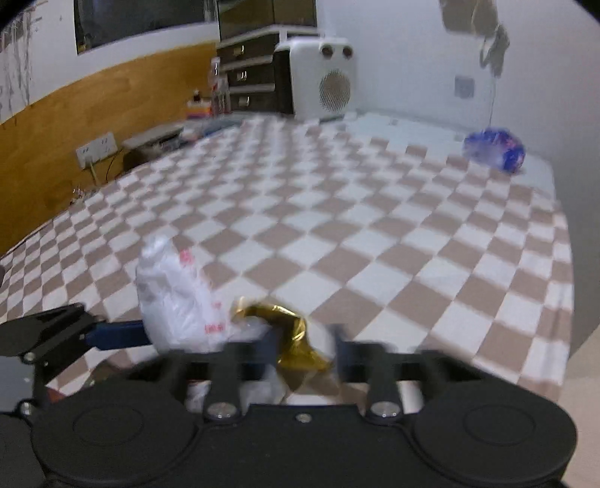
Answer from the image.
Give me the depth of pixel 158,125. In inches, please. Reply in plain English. Along the camera's viewing axis, pixel 158,125 is 37.2 inches out.
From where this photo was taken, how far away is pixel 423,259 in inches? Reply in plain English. Pixel 423,259 appears at a camera distance of 9.3 inches.
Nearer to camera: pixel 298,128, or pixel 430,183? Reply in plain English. When pixel 298,128 and pixel 430,183 are compared by distance to the camera, the closer is pixel 430,183.
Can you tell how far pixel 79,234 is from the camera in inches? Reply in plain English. From where the picture was taken, pixel 79,234 is about 13.3 inches away.
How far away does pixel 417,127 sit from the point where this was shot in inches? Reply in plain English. The estimated depth of pixel 417,127 from the camera is 24.3 inches.
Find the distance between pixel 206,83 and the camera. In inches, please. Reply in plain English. In this image, the depth of pixel 206,83 is roughly 39.6 inches.
